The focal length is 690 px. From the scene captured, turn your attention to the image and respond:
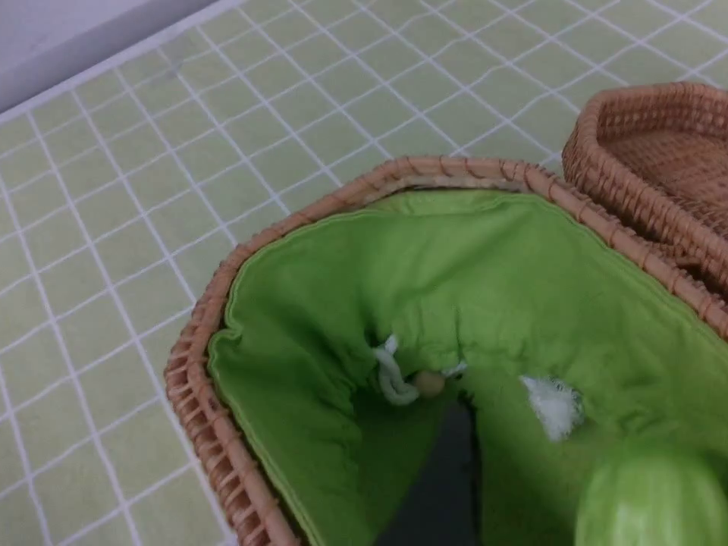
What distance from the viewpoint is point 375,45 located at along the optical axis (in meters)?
0.60

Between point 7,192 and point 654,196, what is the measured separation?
516mm

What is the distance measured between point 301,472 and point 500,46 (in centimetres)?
43.0

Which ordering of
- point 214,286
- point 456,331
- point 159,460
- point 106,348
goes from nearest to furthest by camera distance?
point 214,286, point 456,331, point 159,460, point 106,348

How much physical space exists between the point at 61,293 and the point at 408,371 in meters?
0.28

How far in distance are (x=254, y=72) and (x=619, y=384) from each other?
0.45m

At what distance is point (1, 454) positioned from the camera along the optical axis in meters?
0.42

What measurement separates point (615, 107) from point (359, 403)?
203mm

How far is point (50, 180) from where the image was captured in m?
0.58

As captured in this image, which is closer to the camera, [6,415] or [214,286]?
[214,286]

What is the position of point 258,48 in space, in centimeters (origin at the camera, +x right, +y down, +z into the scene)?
(-9.6, -20.6, 64.2)

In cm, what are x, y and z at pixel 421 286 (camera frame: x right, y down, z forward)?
(2.6, 0.6, 31.7)

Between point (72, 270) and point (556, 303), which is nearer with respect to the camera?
point (556, 303)

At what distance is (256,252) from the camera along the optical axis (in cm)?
28.1

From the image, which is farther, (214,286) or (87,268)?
(87,268)

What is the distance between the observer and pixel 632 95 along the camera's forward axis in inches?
14.16

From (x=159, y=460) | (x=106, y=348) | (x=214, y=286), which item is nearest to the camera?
(x=214, y=286)

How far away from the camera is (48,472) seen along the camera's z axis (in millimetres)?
409

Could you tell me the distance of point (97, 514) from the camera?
383 millimetres

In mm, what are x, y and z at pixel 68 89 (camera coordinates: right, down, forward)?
(-277, -173, 673)

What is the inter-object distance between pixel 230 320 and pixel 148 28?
1.672 feet

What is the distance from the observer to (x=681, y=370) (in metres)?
0.25

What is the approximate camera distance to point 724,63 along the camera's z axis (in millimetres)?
484
